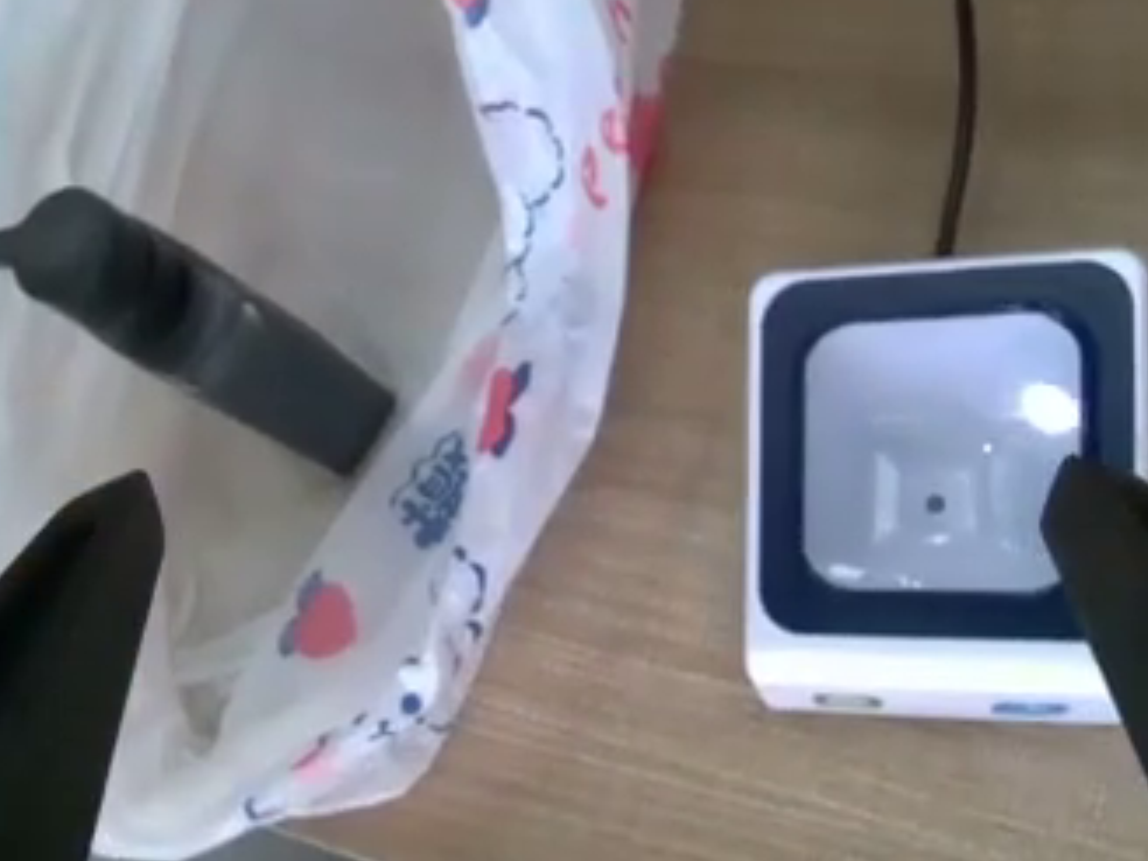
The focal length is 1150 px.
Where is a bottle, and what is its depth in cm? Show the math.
Pixel: (155, 302)
Edges: (154, 371), (219, 267)
Size in pixels = √((219 − 154)² + (371 − 267)²) = 123 px
True size ≈ 3.4 cm
Depth = focal length × true size / size in pixels = 1150 × 3.4 / 123 = 31.8 cm
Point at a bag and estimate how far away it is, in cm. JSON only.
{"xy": [358, 110], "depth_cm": 42.5}
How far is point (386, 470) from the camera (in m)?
0.390
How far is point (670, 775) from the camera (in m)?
0.348
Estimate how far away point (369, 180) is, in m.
0.423
